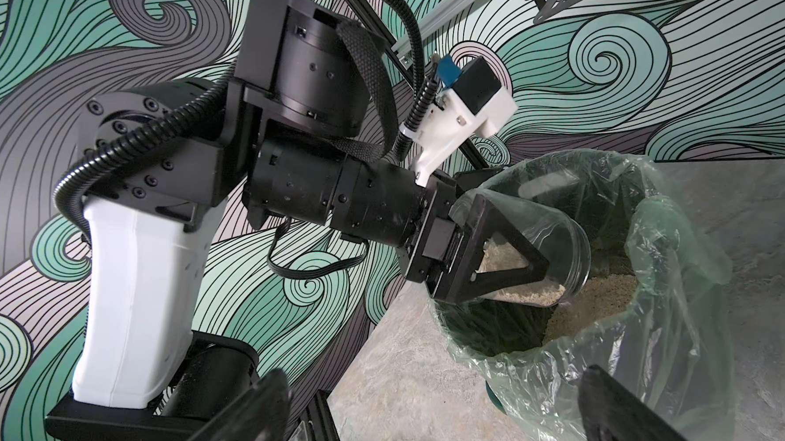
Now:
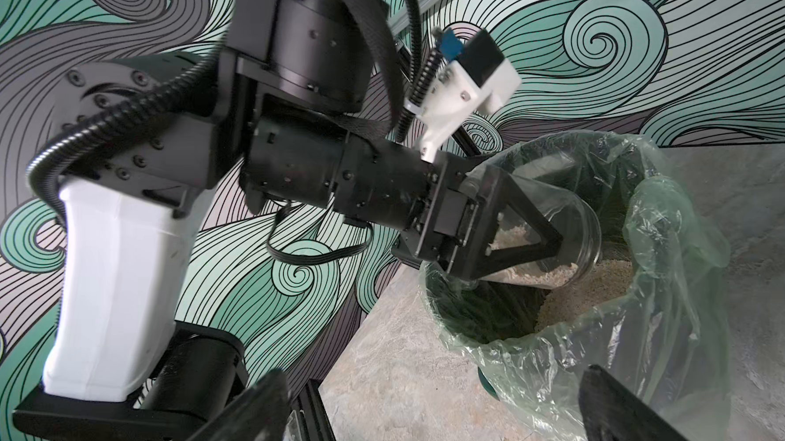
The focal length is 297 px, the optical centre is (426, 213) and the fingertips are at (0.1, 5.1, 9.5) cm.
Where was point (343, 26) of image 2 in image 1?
[341, 60]
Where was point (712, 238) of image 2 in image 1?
[713, 255]
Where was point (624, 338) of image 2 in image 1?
[625, 353]
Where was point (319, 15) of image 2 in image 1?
[319, 50]
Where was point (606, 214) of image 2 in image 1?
[611, 229]
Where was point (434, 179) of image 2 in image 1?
[425, 205]
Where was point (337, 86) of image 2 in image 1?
[335, 114]
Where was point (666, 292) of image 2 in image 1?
[665, 309]
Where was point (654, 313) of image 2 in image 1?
[653, 329]
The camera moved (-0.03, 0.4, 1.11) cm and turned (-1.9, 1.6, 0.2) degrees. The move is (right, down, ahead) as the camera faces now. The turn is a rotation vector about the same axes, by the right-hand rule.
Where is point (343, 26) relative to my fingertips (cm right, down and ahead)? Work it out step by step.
Same point in image 1: (341, 60)
Lens distortion: small
Corrected for the turn = (341, 60) rotated by (1.9, -1.6, -0.2) degrees = (330, 46)
Disparity in y = 46 − 26 = 20 px
Pixels from centre = 46 − 213 = -167 px
Depth = (focal length × move down − pixels from centre × move ahead) / disparity = (297 × 0.4 − (-167) × 1.11) / 20 = (118.8 − (-185.37)) / 20 = 304.17 / 20 = 15.2 cm
Right of the camera ≈ -4.3 cm
Down from the camera ≈ -9.0 cm
Offset = (right, down, depth) − fingertips = (-4.3, -9.0, 15.2) − (0.1, 5.1, 9.5) = (-4.4, -14.1, 5.7) cm
Would closing now pinch that exact spot? no
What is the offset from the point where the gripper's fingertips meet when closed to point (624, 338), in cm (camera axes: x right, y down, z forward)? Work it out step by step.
Same point in image 1: (625, 353)
Lens distortion: small, but non-square pixels can throw off triangulation
Depth ≈ 15.2 cm
Right of the camera ≈ 10.1 cm
Down from the camera ≈ 6.0 cm
Offset = (right, down, depth) − fingertips = (10.1, 6.0, 15.2) − (0.1, 5.1, 9.5) = (10.0, 0.9, 5.7) cm
Would closing now pinch that exact spot? no
